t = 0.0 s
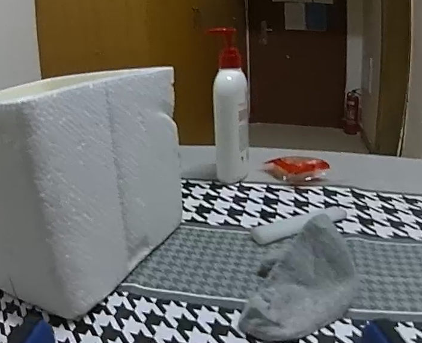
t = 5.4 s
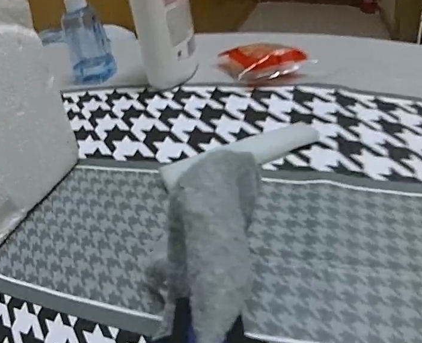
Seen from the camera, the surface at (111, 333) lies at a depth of 6 inches.
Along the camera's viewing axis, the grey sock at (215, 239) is 4 inches out.
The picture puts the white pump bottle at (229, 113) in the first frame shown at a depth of 18 inches.
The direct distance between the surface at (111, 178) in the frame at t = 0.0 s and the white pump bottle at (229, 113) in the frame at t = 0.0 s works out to 9 inches.
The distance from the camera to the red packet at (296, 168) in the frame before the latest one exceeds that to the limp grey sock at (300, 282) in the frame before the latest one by 8 inches.
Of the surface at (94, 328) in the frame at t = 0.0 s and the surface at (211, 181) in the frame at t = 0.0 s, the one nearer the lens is the surface at (94, 328) in the frame at t = 0.0 s.
